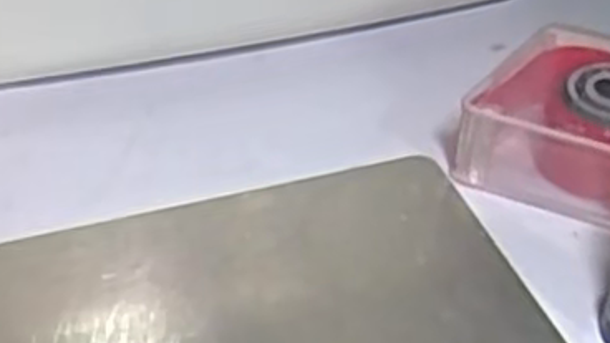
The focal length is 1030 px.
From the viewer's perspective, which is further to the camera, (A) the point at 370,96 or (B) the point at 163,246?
(A) the point at 370,96

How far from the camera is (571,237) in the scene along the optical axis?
0.30 m

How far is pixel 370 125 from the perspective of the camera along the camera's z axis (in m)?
0.33

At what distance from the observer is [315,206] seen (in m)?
0.30

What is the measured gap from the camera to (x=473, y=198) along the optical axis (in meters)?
0.31

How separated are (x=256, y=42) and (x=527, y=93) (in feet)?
0.31

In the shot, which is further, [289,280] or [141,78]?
[141,78]

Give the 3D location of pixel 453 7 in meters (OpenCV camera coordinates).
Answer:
(0.053, -0.059, 0.375)

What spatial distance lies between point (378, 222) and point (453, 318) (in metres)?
0.04

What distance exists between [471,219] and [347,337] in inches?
2.32

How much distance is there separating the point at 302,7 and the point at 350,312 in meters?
0.11

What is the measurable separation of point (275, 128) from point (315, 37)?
0.05 metres

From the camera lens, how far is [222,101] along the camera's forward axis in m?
0.34

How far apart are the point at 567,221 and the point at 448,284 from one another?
4.5 centimetres

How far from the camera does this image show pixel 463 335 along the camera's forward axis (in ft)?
0.89

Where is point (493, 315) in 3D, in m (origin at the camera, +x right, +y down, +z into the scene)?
(0.049, 0.038, 0.275)

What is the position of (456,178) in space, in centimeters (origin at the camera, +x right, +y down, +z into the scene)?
(4.6, 0.2, 31.4)

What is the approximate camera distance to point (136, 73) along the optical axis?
13.68 inches

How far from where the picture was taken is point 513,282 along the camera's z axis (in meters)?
0.28

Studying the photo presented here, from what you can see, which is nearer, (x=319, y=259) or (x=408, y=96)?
(x=319, y=259)

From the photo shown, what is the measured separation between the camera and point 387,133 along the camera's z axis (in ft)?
1.08
